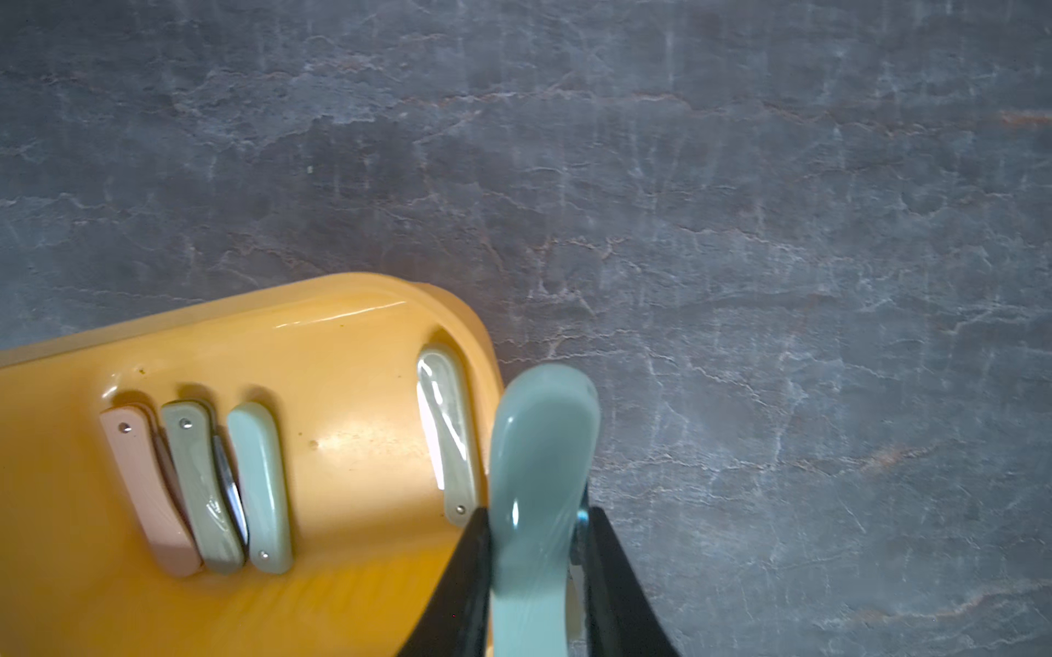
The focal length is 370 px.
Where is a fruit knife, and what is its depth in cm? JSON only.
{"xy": [541, 483], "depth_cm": 8.3}
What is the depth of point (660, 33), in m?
0.169
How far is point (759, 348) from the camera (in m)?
0.196
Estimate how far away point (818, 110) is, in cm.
17.4
